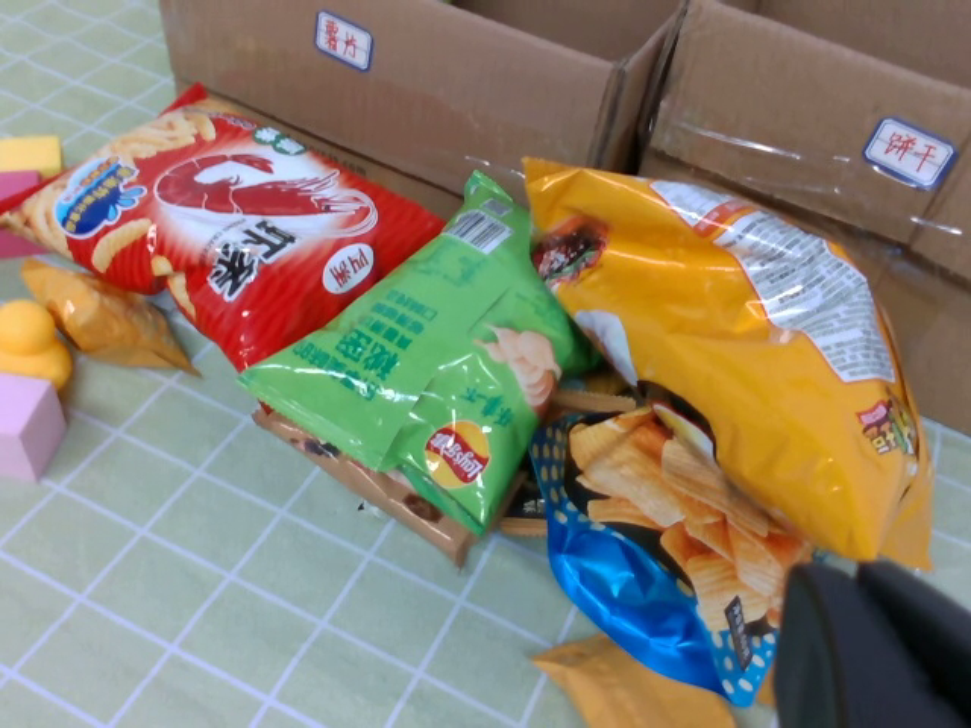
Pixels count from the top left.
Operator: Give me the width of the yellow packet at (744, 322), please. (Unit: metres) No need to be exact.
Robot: About 0.10 meters.
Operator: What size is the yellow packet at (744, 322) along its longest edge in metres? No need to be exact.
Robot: About 0.21 meters.
